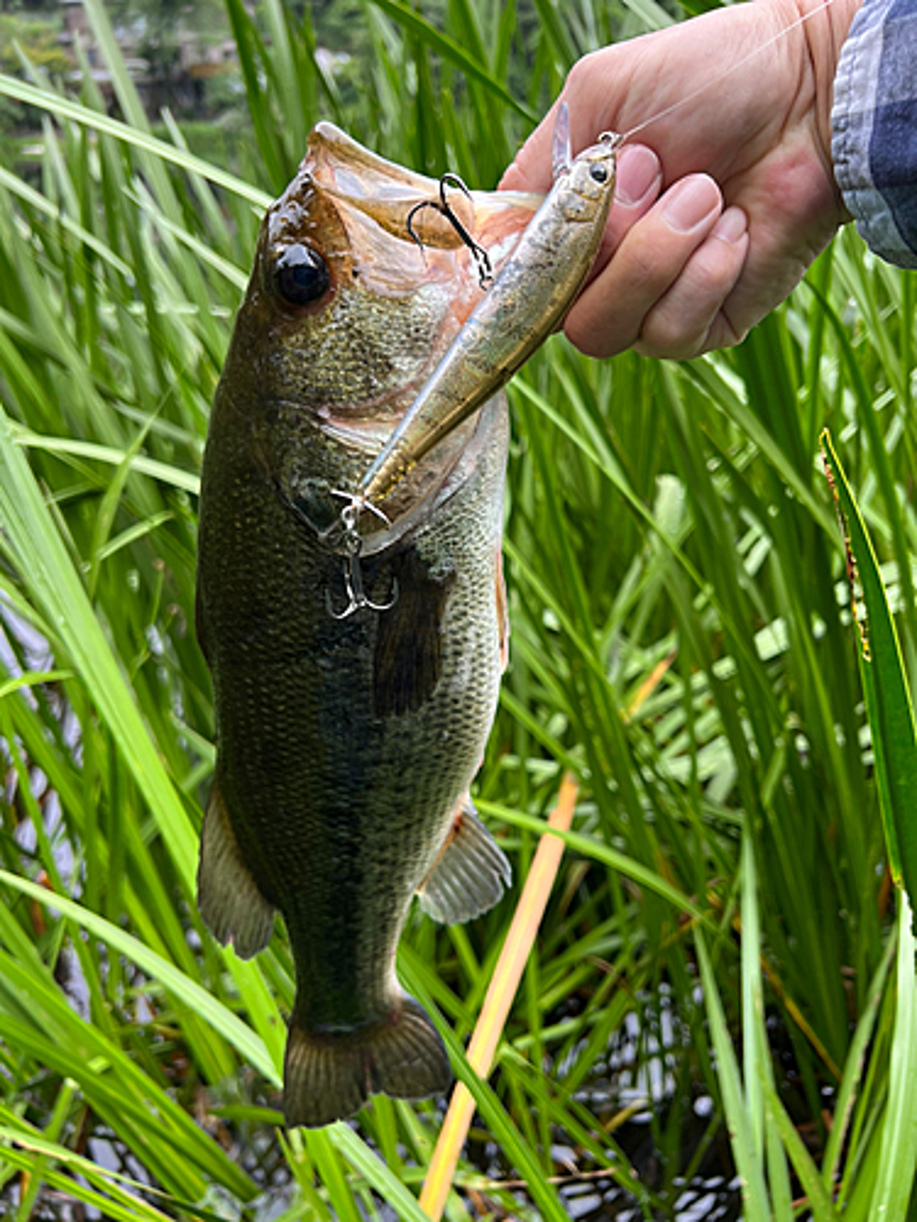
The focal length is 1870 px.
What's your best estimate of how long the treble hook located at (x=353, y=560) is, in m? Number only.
0.033
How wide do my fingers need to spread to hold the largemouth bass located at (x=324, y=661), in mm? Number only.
90
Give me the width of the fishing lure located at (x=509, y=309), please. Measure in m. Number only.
0.018
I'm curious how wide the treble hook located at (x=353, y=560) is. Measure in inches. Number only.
0.6
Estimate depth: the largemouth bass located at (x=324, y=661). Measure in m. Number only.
0.565
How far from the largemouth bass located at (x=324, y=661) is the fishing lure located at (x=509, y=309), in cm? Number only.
14.2
